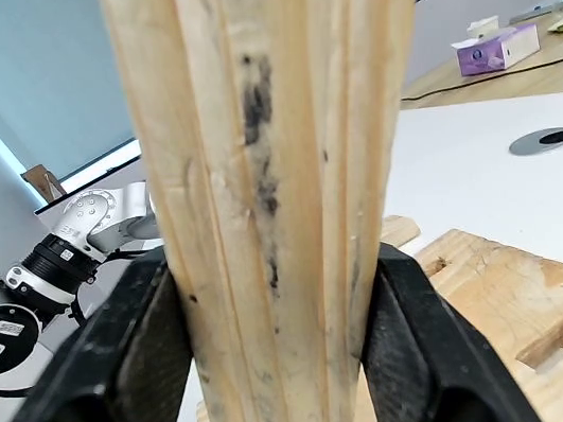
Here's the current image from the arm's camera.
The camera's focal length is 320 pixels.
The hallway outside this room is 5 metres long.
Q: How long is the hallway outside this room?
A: The hallway outside is 5 metres long.
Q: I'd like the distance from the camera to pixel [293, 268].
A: 0.061 m
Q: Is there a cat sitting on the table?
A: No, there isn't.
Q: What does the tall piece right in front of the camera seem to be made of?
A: Wood
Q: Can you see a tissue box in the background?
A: Yes, there's a purple and white tissue box at the upper right.
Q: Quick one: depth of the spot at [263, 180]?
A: 0.059 m
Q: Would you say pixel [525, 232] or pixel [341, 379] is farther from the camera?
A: pixel [525, 232]
